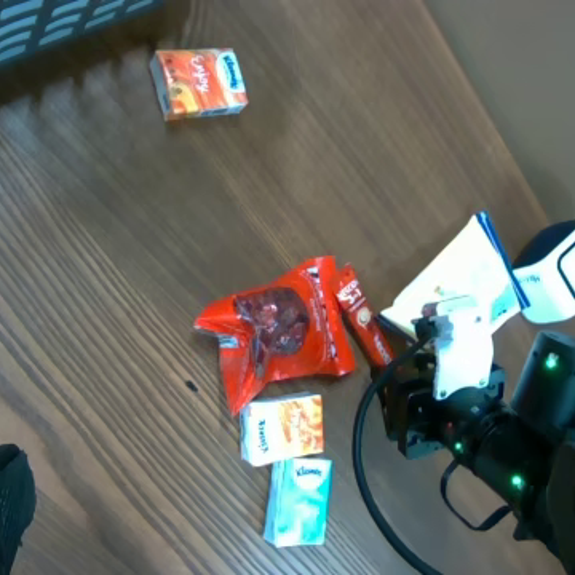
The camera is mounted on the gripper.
In image terms, the vertical direction the small orange box at (197,74) must move to reach the red snack bag at (275,325) is down.
On the horizontal axis of the image, the red snack bag at (275,325) is positioned relative to the gripper on the left.
For horizontal centring in the image, the small orange box at (197,74) has to move to the right.
